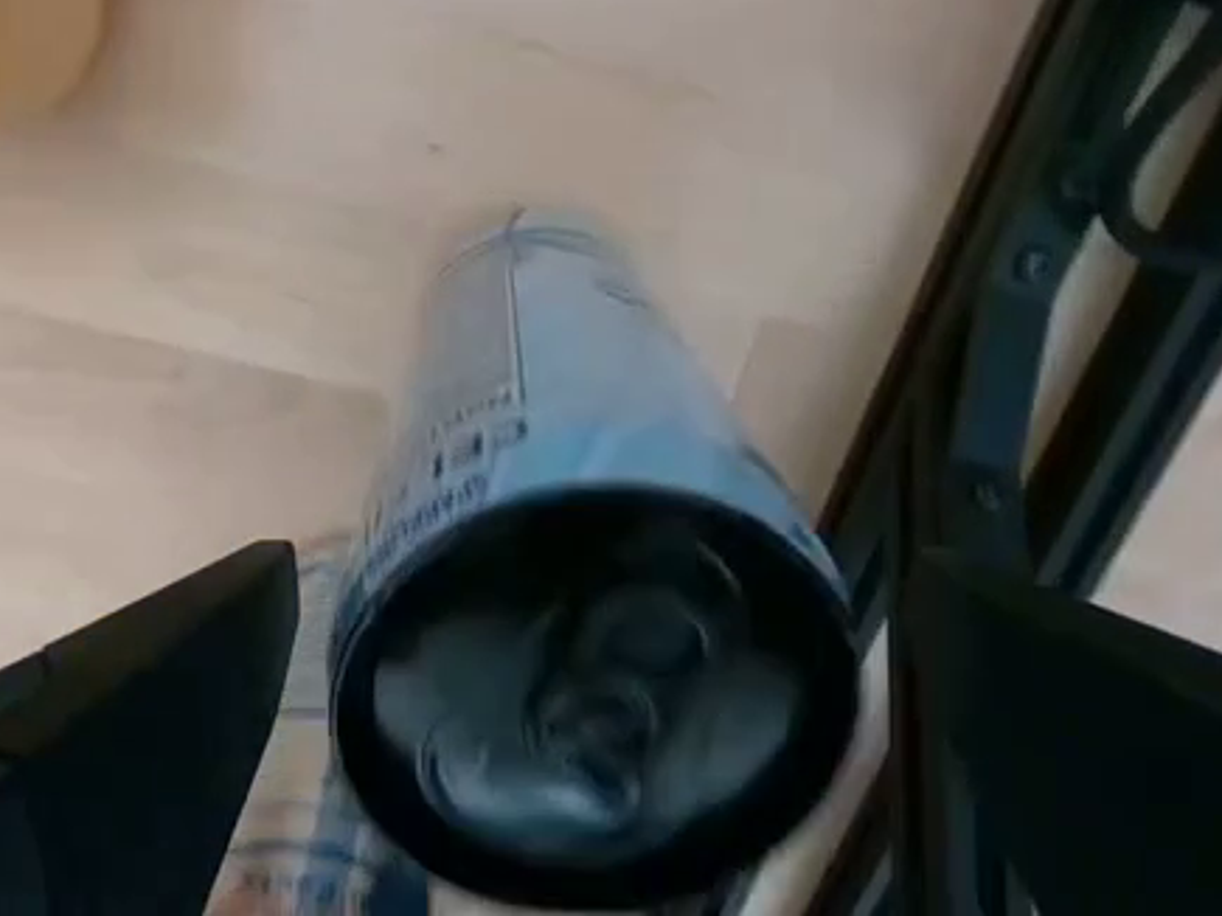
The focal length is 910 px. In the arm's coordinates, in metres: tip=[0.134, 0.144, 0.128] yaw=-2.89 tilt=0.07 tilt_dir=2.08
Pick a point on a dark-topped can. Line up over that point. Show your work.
Dark-topped can: pixel (585, 664)
Going straight down, the gripper lands at: (608, 567)
Gap right in the picture ≈ -0.003 m
Gap up in the picture ≈ -0.007 m
Picture right, in the arm's axes = (cos(yaw), sin(yaw)) = (cos(-2.89), sin(-2.89)) = (-0.969, -0.249)
Picture up, in the arm's axes = (-sin(yaw), cos(yaw)) = (0.249, -0.969)
Move = gap right × picture right + gap up × picture up = -0.003 × (-0.969, -0.249) + (-0.007) × (0.249, -0.969) = (0.001, 0.008) m
Goal = tip + move = (0.134, 0.144) + (0.001, 0.008) = (0.135, 0.152) m
Length of the move = √(0.001² + 0.008²) = 0.008 m
Lined up before moving (within 0.02 m)? 0.008 < 0.02, so yes
